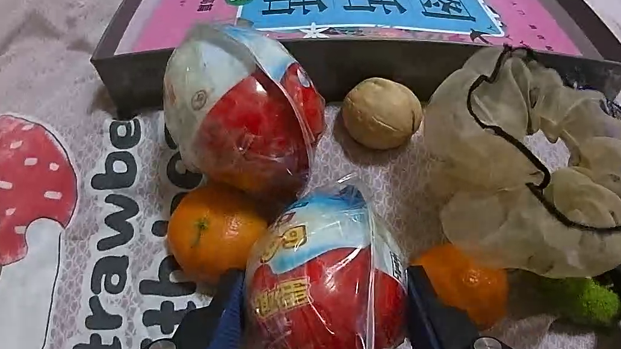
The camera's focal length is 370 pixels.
(1) For which would a laser rangefinder at the camera measure a longer light flight time: the walnut at x=381, y=112 or the wrapped chocolate egg at x=326, y=298?
Solution: The walnut
(2) If the lens is focused on the walnut at x=381, y=112, should I tell the photographer to turn the focus nearer or farther to sharpen the wrapped chocolate egg at x=326, y=298?
Solution: Nearer
